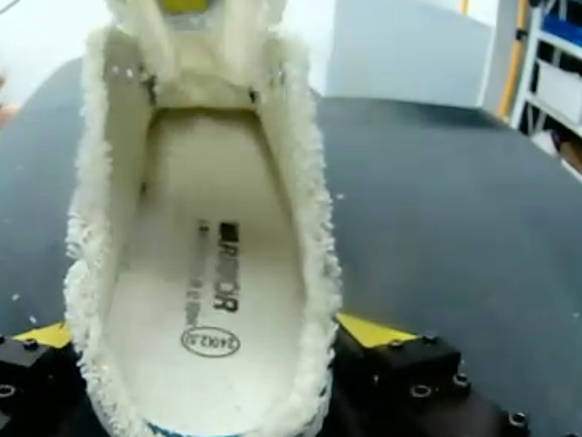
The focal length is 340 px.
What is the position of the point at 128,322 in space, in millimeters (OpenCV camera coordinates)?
(-47, 32, 89)

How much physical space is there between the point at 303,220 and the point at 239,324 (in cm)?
3.9

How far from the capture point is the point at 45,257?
0.137 metres

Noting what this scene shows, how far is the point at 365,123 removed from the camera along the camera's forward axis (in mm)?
325

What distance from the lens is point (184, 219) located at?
13.7 cm

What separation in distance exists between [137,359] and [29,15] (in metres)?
1.633

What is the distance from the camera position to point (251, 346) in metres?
0.095

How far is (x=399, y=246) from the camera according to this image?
18.3 cm

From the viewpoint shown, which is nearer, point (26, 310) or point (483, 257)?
point (26, 310)

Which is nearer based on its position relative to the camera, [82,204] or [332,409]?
[82,204]

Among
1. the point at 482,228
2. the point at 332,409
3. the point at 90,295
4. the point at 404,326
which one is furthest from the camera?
the point at 482,228

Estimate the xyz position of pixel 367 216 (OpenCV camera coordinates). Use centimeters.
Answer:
(4.6, -0.1, 20.1)

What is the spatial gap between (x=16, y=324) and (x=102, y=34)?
123mm

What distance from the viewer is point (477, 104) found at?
46.9 centimetres

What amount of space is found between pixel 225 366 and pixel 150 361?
0.021m

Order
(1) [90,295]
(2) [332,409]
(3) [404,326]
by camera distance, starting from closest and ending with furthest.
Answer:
(1) [90,295] < (2) [332,409] < (3) [404,326]

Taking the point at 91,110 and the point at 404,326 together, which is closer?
the point at 91,110

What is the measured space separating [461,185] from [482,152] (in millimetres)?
107

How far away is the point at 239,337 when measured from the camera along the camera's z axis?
9.7cm

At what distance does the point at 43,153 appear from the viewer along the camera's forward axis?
0.217m

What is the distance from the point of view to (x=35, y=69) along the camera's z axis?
1096 millimetres

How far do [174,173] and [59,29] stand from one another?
149.5 centimetres

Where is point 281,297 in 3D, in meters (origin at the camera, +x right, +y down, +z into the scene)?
(-0.003, 0.027, 0.114)
